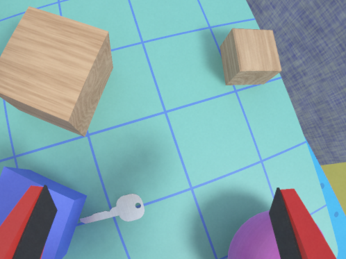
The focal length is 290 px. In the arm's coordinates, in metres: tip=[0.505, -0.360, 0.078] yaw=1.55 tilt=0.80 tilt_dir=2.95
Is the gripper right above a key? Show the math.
Key: pixel (121, 209)
Going straight down, the gripper lands at: (148, 194)
Offset right in the image: about -0.019 m
Offset up in the image: about -0.011 m
Image right, in the arm's axes = (cos(yaw), sin(yaw)) = (cos(1.55), sin(1.55)) = (0.021, 1.000)
Image up, in the arm's axes = (-sin(yaw), cos(yaw)) = (-1.000, 0.021)
Move = offset right * image right + offset up * image up = -0.019 * (0.021, 1.000) + (-0.011) * (-1.000, 0.021) = (0.011, -0.019) m
Target = tip + move = (0.505, -0.360) + (0.011, -0.019) = (0.516, -0.379) m
Distance to move = sqrt(0.011^2 + (-0.019)^2) = 0.022 m
Lined up (within 0.02 m)? 0.022 >= 0.02, so no
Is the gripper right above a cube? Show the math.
Cube: pixel (62, 222)
Going straight down, the gripper lands at: (148, 194)
Offset right in the image: about -0.050 m
Offset up in the image: about -0.015 m
Image right, in the arm's axes = (cos(yaw), sin(yaw)) = (cos(1.55), sin(1.55)) = (0.021, 1.000)
Image up, in the arm's axes = (-sin(yaw), cos(yaw)) = (-1.000, 0.021)
Move = offset right * image right + offset up * image up = -0.050 * (0.021, 1.000) + (-0.015) * (-1.000, 0.021) = (0.014, -0.050) m
Target = tip + move = (0.505, -0.360) + (0.014, -0.050) = (0.519, -0.410) m
Distance to move = sqrt(0.014^2 + (-0.050)^2) = 0.052 m
Lined up (within 0.02 m)? 0.052 >= 0.02, so no
